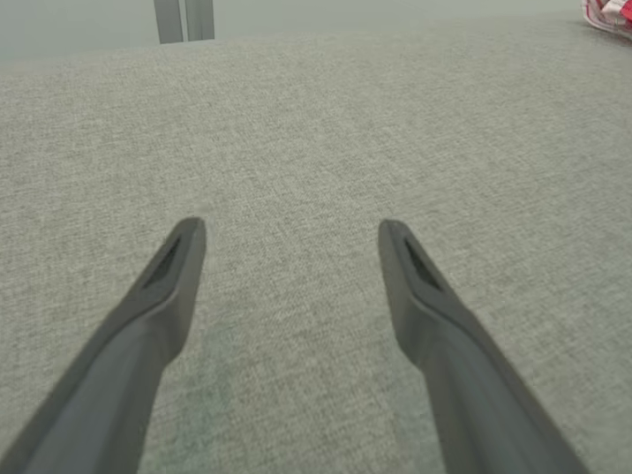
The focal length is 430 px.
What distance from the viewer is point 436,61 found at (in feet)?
0.926

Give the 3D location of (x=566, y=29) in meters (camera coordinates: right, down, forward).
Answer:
(0.217, -0.181, 0.375)

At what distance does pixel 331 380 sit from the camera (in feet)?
0.383

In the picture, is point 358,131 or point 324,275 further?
point 358,131

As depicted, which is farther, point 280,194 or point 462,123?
point 462,123

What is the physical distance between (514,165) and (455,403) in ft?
0.495

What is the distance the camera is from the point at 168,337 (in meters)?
0.080

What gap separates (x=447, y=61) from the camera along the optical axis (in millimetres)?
283

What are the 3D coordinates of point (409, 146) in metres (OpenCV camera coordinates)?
(0.042, -0.041, 0.198)

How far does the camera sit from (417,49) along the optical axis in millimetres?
298

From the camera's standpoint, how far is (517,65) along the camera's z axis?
0.940ft

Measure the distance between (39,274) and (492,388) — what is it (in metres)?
0.128

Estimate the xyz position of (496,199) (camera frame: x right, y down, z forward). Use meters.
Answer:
(0.072, -0.016, 0.177)

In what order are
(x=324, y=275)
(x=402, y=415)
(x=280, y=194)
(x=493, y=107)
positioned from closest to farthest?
(x=402, y=415) → (x=324, y=275) → (x=280, y=194) → (x=493, y=107)

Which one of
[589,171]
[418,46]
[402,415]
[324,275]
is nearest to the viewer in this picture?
[402,415]

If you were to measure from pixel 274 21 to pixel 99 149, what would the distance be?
1.708 feet

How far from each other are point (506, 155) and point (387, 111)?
6.0cm

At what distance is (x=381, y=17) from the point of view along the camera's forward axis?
2.253ft

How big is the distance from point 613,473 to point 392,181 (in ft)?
0.369

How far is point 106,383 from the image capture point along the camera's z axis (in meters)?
0.062

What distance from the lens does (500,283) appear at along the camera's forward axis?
147 mm

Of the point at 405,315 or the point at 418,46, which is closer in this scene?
the point at 405,315
